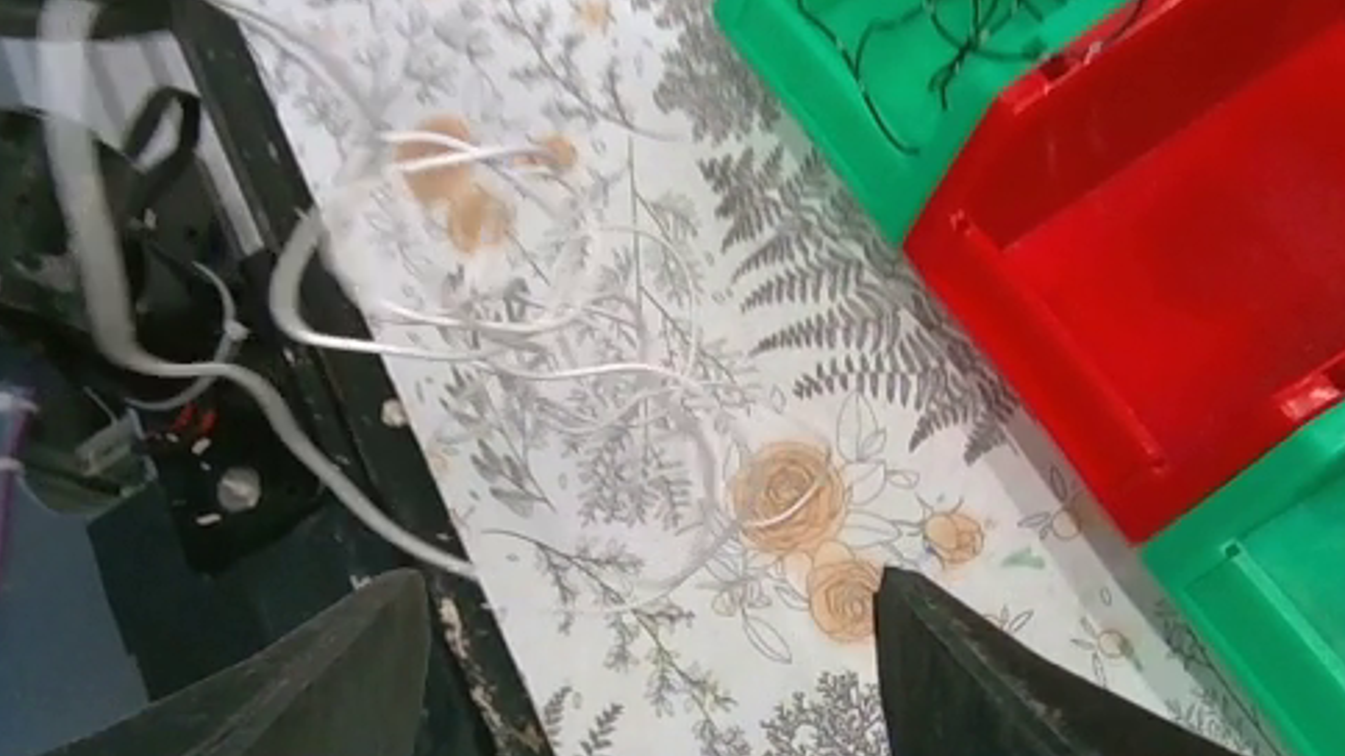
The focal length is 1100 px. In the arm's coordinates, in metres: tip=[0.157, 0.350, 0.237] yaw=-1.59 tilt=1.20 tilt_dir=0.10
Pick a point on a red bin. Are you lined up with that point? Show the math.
Red bin: pixel (1271, 248)
Where the gripper would land if lowered vertically: (866, 713)
Offset right in the picture ~ 0.138 m
Offset up in the picture ~ 0.141 m
Picture right, in the arm's axes = (cos(yaw), sin(yaw)) = (cos(-1.59), sin(-1.59)) = (-0.019, -1.000)
Picture up, in the arm's axes = (-sin(yaw), cos(yaw)) = (1.000, -0.019)
Move = offset right * picture right + offset up * picture up = 0.138 * (-0.019, -1.000) + 0.141 * (1.000, -0.019) = (0.138, -0.141) m
New position = tip + move = (0.157, 0.350) + (0.138, -0.141) = (0.295, 0.209) m
Length of the move = sqrt(0.138**2 + (-0.141)**2) = 0.197 m
Lined up (within 0.02 m)? 0.197 >= 0.02, so no
